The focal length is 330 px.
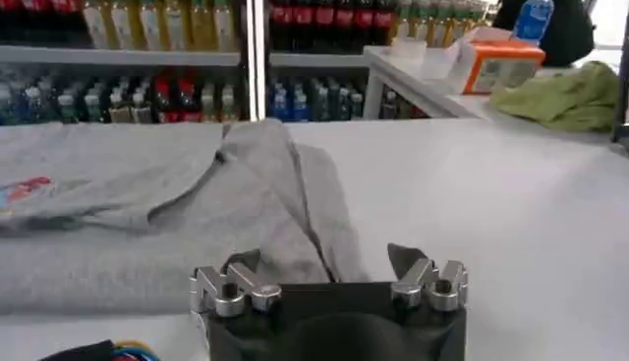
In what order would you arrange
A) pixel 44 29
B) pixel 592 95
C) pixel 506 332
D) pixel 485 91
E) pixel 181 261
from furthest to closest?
pixel 44 29, pixel 485 91, pixel 592 95, pixel 181 261, pixel 506 332

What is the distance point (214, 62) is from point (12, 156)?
823 mm

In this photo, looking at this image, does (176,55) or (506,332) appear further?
(176,55)

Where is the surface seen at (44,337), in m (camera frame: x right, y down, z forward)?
(-0.148, 0.082, 0.174)

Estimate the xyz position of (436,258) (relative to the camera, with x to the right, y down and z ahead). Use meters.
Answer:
(0.091, 0.055, 0.250)

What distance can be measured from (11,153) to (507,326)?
0.46 metres

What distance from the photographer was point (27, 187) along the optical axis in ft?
0.91

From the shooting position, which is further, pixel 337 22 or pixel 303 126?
pixel 337 22

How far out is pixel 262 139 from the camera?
38.8 cm

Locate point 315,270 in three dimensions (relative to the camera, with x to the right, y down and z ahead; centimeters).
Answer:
(-0.2, 5.9, 22.8)

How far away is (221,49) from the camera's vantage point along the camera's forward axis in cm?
105.1

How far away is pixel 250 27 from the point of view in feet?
3.08

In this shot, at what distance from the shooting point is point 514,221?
0.977 ft

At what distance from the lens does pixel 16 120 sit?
1.01m

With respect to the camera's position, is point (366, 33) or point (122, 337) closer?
point (122, 337)

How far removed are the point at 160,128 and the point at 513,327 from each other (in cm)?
40.0

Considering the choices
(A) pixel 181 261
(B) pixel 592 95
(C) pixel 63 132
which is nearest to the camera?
(A) pixel 181 261

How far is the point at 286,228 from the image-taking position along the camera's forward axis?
0.868 feet

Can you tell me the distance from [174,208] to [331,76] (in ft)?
3.93

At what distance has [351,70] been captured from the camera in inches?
53.67

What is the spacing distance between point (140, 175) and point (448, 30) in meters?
1.23

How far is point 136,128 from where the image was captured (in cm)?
39.1

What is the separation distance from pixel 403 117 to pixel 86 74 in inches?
47.67
